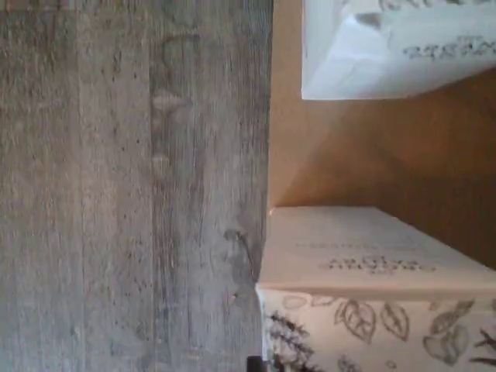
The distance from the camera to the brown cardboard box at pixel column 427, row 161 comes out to 286 millimeters.
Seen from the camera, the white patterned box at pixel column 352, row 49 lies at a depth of 130 millimeters.
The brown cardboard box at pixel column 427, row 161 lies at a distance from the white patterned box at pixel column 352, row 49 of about 176 millimeters.
